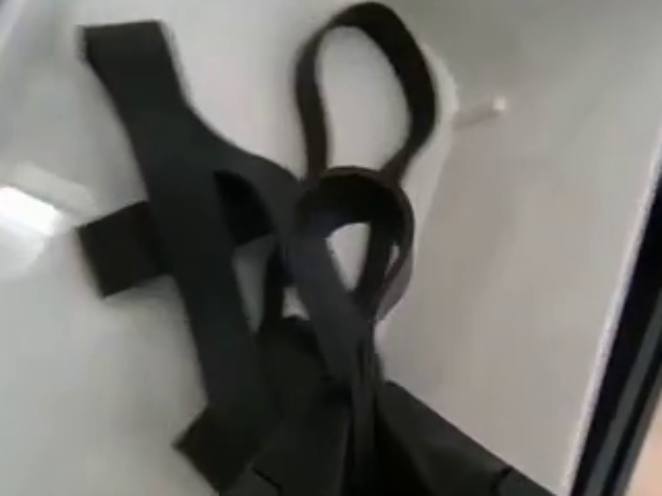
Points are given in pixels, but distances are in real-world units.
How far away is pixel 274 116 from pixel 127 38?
0.169 feet

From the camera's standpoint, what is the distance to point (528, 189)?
0.20m

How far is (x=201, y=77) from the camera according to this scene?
194 millimetres

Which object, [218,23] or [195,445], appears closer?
[195,445]

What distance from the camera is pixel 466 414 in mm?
172

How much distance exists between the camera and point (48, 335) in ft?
0.55

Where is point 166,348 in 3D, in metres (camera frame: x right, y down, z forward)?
(-0.045, 0.027, 0.180)

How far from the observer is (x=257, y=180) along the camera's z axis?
17.2cm

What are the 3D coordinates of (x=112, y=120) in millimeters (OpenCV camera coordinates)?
(-59, -34, 181)

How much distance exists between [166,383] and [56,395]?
0.03 metres

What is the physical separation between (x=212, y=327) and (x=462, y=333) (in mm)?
70

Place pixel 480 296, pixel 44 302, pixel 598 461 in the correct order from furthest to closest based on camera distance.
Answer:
pixel 598 461
pixel 480 296
pixel 44 302

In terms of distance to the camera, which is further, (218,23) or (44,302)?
(218,23)

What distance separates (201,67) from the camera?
0.637 ft

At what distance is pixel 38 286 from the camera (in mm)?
167

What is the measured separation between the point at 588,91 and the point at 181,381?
14.0 centimetres

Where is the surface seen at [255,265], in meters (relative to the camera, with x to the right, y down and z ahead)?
(-0.021, 0.005, 0.187)

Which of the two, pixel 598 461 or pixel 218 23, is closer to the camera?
pixel 218 23

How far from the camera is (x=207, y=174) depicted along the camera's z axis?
6.59 inches

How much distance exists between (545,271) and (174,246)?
0.10 metres

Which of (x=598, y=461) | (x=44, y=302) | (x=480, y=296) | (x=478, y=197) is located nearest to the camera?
(x=44, y=302)

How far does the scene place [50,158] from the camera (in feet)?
0.56

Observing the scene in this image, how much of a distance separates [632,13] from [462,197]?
6.8 centimetres
